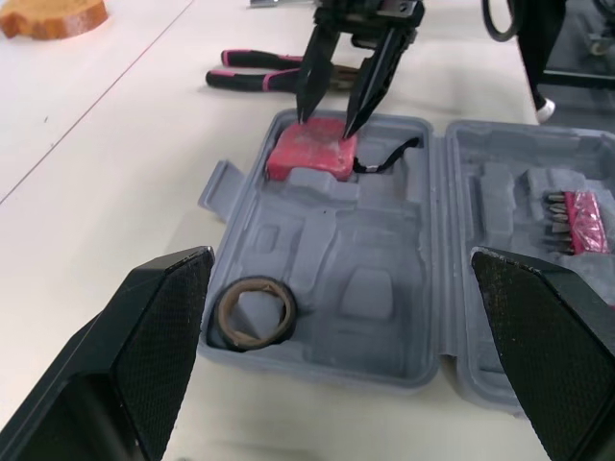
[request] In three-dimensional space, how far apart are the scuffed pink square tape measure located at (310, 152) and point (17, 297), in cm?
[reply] 19.9 cm
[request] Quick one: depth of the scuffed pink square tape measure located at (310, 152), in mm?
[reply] 261 mm
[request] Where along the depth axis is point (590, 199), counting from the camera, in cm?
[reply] 22.6 cm
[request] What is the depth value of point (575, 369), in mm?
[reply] 63 mm
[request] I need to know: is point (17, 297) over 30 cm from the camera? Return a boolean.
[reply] false
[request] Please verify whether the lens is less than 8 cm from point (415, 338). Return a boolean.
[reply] false
